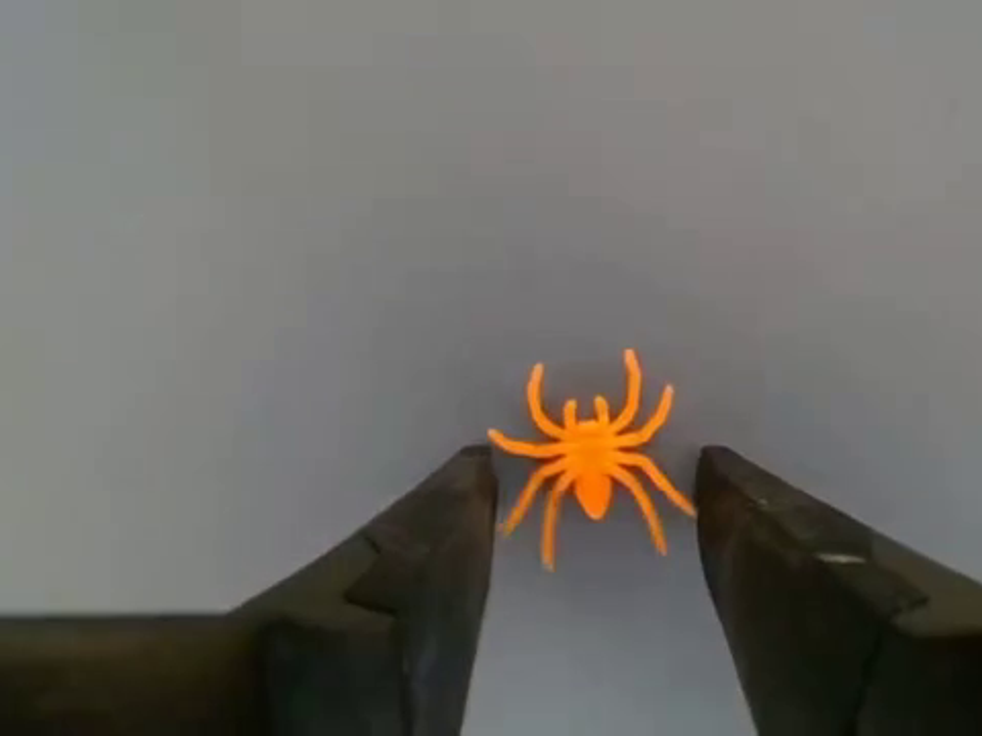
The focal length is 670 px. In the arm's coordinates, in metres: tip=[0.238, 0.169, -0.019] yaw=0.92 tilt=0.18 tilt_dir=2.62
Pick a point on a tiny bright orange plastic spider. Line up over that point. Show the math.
Tiny bright orange plastic spider: at (590, 454)
Spot straight below the gripper: (598, 479)
Error right in the image ≈ -0.002 m
Error up in the image ≈ 0.006 m
Image right, in the arm's axes = (cos(yaw), sin(yaw)) = (cos(0.92), sin(0.92)) = (0.606, 0.796)
Image up, in the arm's axes = (-sin(yaw), cos(yaw)) = (-0.796, 0.606)
Move = error right × image right + error up × image up = -0.002 × (0.606, 0.796) + 0.006 × (-0.796, 0.606) = (-0.006, 0.002) m
Target = tip + move = (0.238, 0.169) + (-0.006, 0.002) = (0.232, 0.171) m
Distance to move = √((-0.006)² + 0.002²) = 0.006 m
Lined up already (within 0.02 m)? 0.006 < 0.02, so yes
